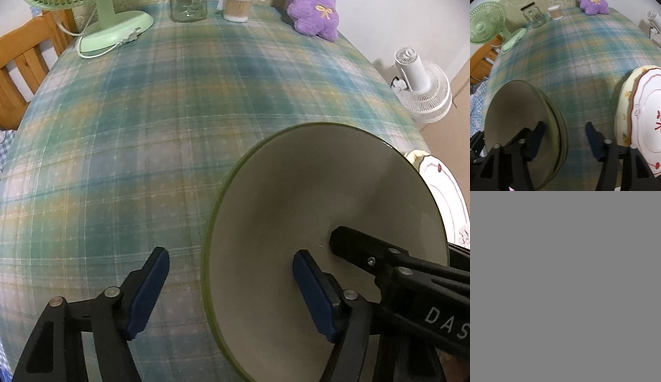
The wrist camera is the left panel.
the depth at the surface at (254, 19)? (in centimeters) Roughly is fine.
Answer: approximately 35 cm
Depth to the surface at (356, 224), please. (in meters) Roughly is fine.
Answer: approximately 0.12 m
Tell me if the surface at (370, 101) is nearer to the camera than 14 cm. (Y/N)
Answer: N
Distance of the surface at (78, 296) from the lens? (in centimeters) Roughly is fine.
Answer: approximately 12 cm
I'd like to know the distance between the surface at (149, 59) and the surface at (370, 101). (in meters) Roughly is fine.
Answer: approximately 0.36 m
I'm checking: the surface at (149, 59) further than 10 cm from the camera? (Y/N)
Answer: Y
